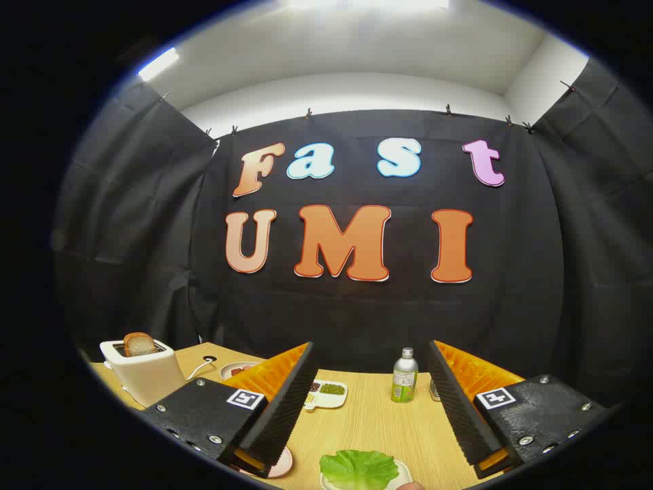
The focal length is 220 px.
**Question:** Estimate the camera's range to the small white plate at pixel [226, 371]. Roughly is fine. Reply in plain English.
**Answer:** It's about 55 cm away.

**Question:** What is the distance between the white divided dish at pixel [326, 393] and the small white plate at pixel [226, 371], measured point to point? Roughly is fine. Reply in plain English.
**Answer:** Roughly 33 cm in a straight line.

**Question:** What's the difference between how far the surface at [366, 135] is and how far the black cloth booth wall at pixel [369, 320] is from the camera? Roughly is fine. Reply in plain English.
**Answer:** 19 cm more distance.

**Question:** How far off is the white divided dish at pixel [326, 393] from whoever took this picture? Roughly is fine. Reply in plain English.
**Answer:** Somewhere near 47 cm.

**Question:** Which has the larger distance to the camera, the green label at pixel [404, 376] or the surface at [332, 264]? Reply in plain English.
**Answer:** That would be the surface at [332, 264].

